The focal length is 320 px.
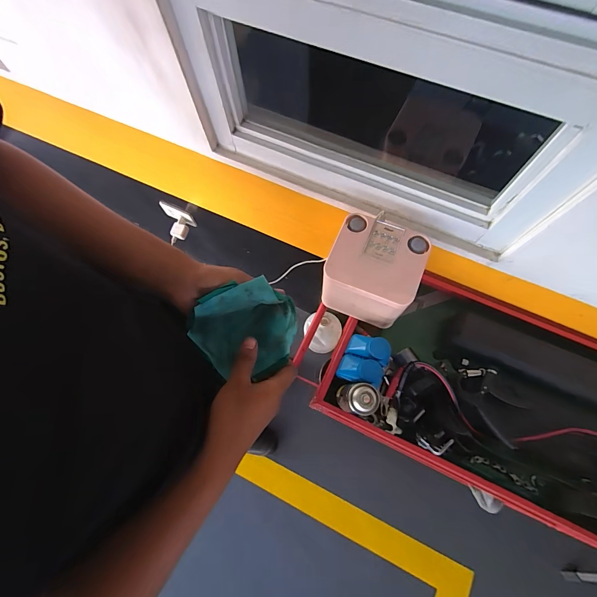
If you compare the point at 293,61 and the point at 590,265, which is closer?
the point at 590,265

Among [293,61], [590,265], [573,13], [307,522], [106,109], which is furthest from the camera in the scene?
[307,522]

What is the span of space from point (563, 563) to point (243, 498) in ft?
5.702

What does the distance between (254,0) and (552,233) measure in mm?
522

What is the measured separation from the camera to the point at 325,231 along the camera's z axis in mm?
729

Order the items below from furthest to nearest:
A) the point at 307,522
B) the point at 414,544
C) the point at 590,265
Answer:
the point at 307,522
the point at 414,544
the point at 590,265

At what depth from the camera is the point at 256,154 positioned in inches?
25.47

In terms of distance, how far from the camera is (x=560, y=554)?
1136mm

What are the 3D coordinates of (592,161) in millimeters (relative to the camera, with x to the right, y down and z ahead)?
(347, -161, 381)

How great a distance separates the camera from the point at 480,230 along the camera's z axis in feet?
1.818

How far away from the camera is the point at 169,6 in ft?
1.429

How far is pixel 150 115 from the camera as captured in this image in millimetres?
649

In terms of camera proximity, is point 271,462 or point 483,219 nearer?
point 483,219

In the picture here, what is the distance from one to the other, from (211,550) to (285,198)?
7.170 ft

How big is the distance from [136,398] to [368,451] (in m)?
1.143

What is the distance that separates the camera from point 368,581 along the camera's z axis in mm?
1507

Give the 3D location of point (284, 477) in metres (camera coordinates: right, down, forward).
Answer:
(-0.056, 0.699, 1.263)

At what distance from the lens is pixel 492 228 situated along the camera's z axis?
53.9 centimetres

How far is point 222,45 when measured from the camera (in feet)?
1.644

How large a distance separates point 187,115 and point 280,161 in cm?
19.4

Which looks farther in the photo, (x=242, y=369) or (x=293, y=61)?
(x=293, y=61)

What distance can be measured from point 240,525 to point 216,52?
238.6 centimetres

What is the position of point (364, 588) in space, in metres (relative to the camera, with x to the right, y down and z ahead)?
(0.301, 1.332, 1.484)
